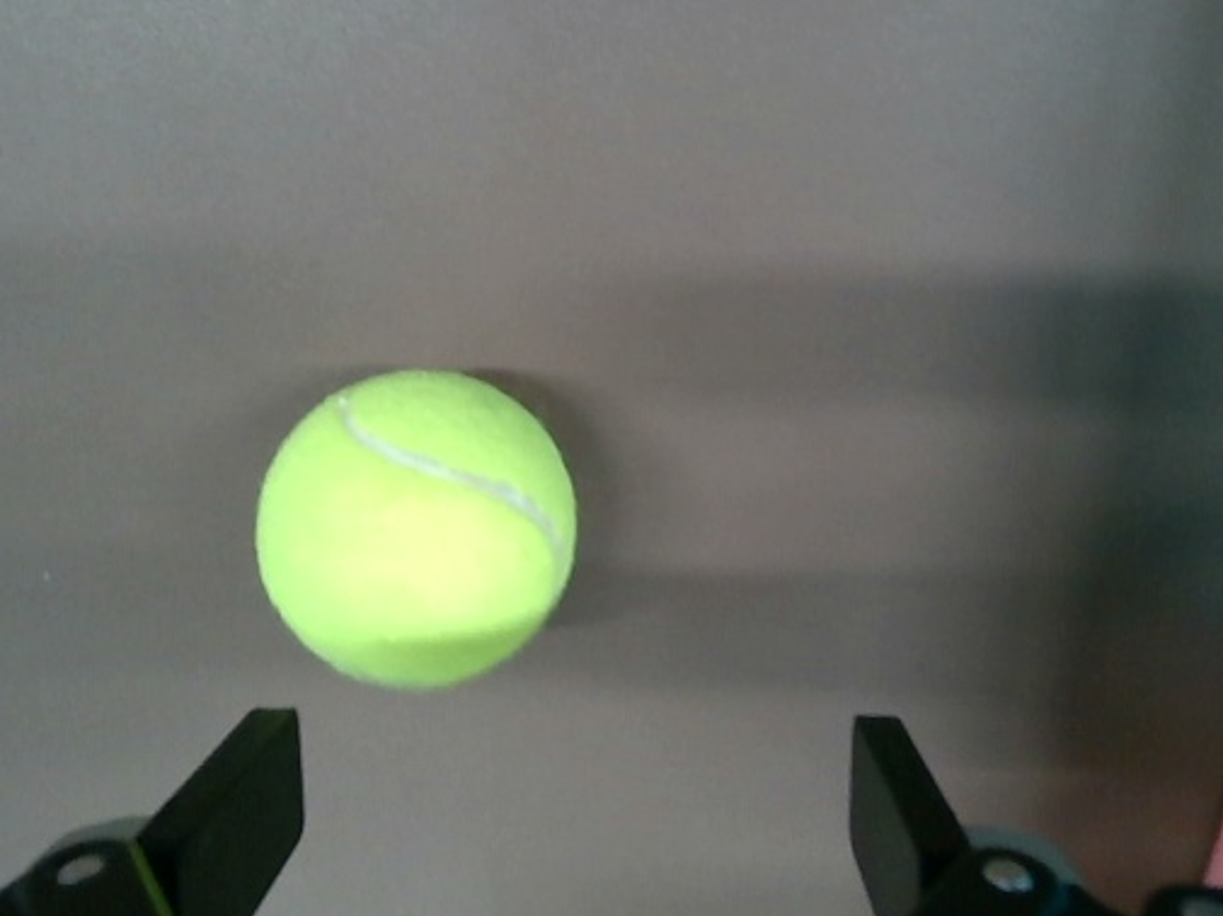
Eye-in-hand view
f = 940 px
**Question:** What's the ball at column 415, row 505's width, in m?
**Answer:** Around 0.062 m, I'd say.

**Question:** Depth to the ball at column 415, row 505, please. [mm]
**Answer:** It's 174 mm away.

